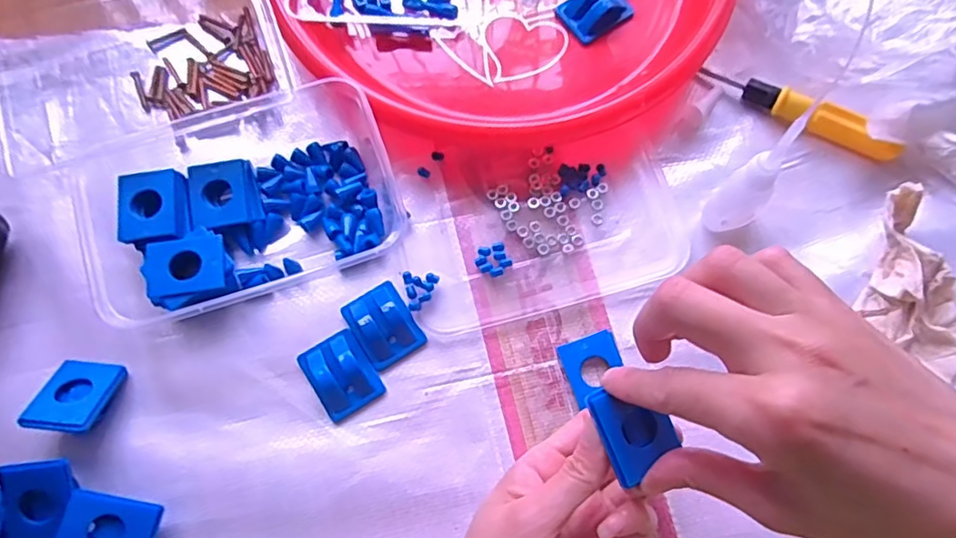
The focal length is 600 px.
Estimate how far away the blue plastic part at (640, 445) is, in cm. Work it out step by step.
Endpoints: (599, 388), (639, 485)
Actual size: about 4.6 cm
Size in pixels = sqrt((639 - 599)^2 + (485 - 388)^2) = 105 px
Distance from the camera = focal length * actual size / size in pixels = 600 * 4.6 / 105 = 26.3 cm
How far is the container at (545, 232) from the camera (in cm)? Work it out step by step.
Endpoints: (404, 243), (689, 231)
Actual size: about 17.2 cm
Size in pixels = sqrt((689 - 404)^2 + (243 - 231)^2) = 285 px
Distance from the camera = focal length * actual size / size in pixels = 600 * 17.2 / 285 = 36.2 cm
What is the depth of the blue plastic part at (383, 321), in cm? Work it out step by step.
Endpoints: (363, 294), (403, 358)
Actual size: about 4.3 cm
Size in pixels = sqrt((403 - 363)^2 + (358 - 294)^2) = 75 px
Distance from the camera = focal length * actual size / size in pixels = 600 * 4.3 / 75 = 34.4 cm
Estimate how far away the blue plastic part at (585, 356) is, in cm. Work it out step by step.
Endpoints: (560, 345), (586, 408)
Actual size: about 3.8 cm
Size in pixels = sqrt((586 - 560)^2 + (408 - 345)^2) = 68 px
Distance from the camera = focal length * actual size / size in pixels = 600 * 3.8 / 68 = 33.5 cm
